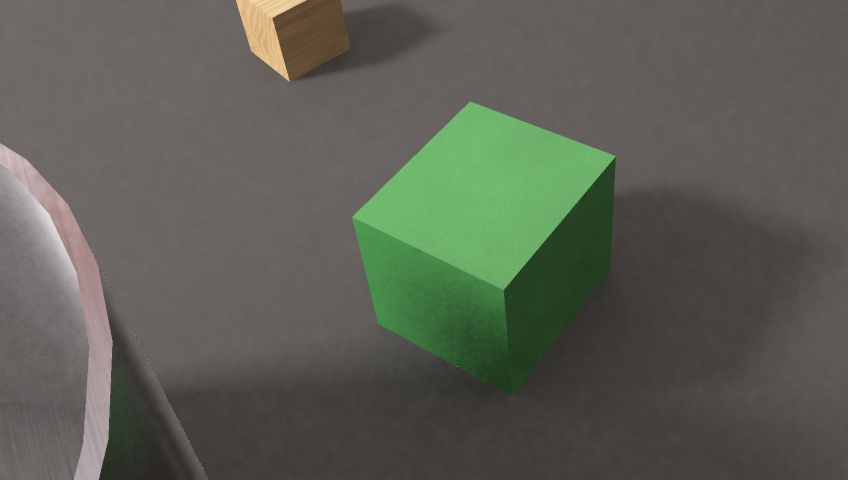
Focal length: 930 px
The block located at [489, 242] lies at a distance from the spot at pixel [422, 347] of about 4.4 cm.
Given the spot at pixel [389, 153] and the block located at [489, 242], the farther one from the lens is the spot at pixel [389, 153].
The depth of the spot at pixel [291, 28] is 30.1 cm.
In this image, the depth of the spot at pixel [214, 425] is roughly 22.3 cm.
